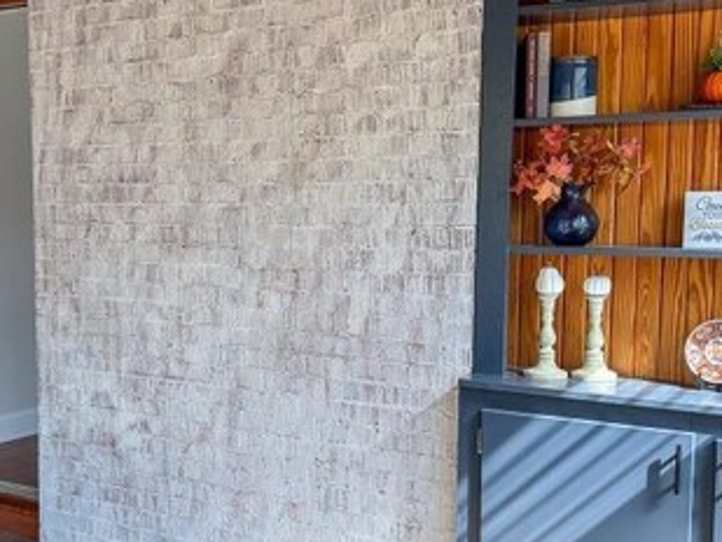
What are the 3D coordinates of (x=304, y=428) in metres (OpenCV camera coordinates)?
(-0.18, 0.49, 3.17)

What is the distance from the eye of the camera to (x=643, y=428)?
2623mm

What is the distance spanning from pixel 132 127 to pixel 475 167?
1.23 m

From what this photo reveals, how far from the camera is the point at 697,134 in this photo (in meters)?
2.85

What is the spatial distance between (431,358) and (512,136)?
0.66 m

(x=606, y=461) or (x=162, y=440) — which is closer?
(x=606, y=461)

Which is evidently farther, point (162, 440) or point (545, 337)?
point (162, 440)

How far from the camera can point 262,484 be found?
325 centimetres

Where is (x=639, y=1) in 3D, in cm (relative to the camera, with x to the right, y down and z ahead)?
(70, -68, 271)

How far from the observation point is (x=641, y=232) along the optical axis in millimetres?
2918

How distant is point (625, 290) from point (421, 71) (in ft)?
2.74

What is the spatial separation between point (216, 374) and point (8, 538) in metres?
1.34

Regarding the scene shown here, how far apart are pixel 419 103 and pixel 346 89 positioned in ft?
0.78

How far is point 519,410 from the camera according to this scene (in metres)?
2.79

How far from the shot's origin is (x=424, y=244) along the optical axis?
9.72ft

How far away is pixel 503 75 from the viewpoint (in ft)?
9.30

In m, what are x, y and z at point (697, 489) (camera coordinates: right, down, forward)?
(0.81, 0.53, 2.57)

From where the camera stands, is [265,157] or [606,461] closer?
[606,461]

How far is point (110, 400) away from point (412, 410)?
115cm

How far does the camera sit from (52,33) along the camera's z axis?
3.55 m

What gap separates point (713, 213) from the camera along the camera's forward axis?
278 centimetres
